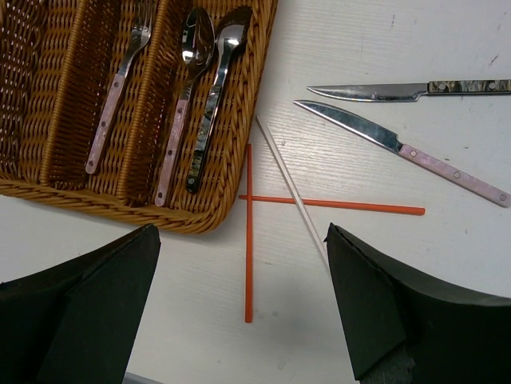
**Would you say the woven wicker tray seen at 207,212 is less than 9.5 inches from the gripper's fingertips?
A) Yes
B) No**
A

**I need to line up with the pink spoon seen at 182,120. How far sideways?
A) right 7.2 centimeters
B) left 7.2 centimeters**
B

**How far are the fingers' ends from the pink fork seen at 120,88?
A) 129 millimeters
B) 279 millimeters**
B

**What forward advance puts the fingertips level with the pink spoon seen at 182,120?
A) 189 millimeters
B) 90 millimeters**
A

